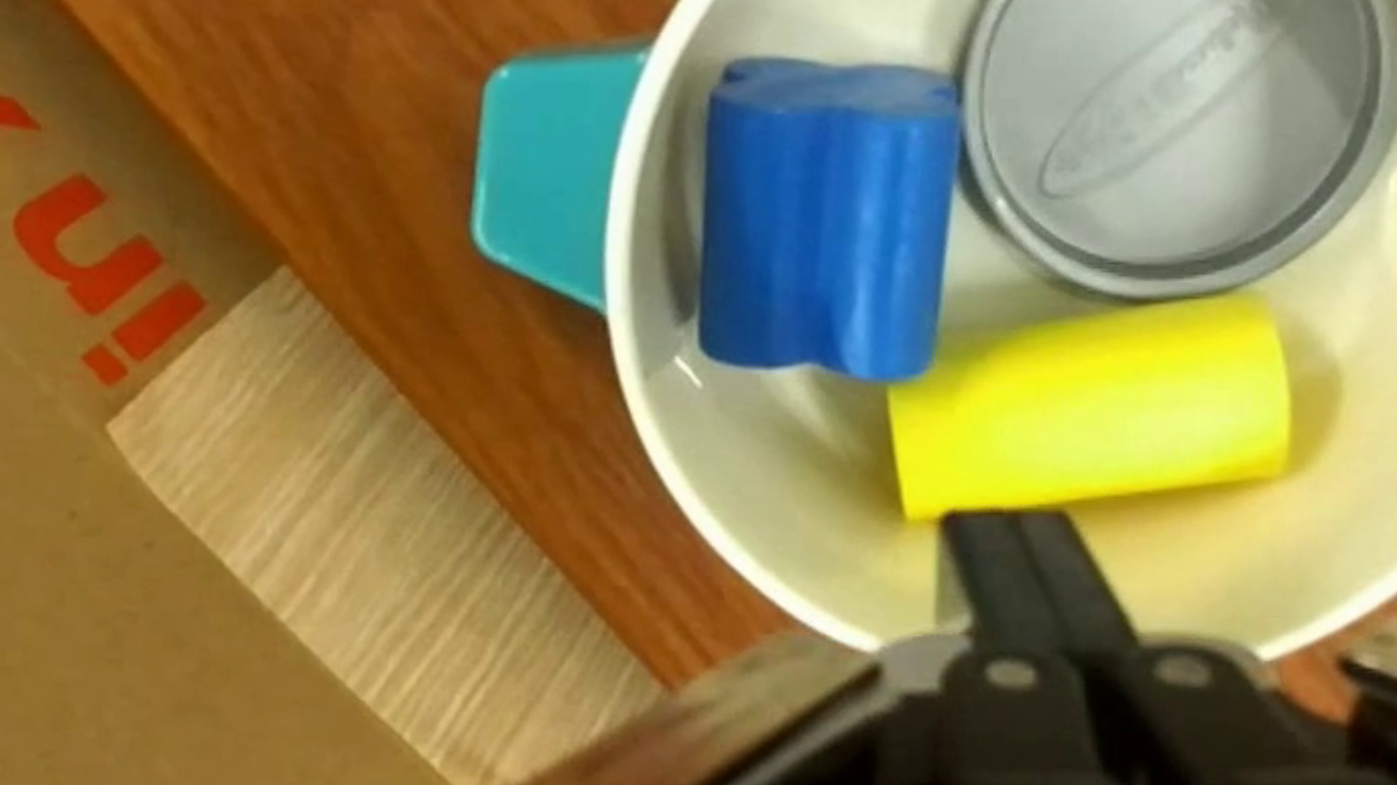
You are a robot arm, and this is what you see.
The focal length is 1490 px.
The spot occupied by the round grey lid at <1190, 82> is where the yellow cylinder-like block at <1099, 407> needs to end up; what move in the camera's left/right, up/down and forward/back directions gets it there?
Right by 1.5 cm / up by 5.1 cm / forward by 0.3 cm
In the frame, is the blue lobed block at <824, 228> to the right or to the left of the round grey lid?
Left
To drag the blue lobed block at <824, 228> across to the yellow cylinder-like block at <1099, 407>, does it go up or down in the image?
Down
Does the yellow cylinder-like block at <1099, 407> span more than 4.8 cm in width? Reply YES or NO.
NO
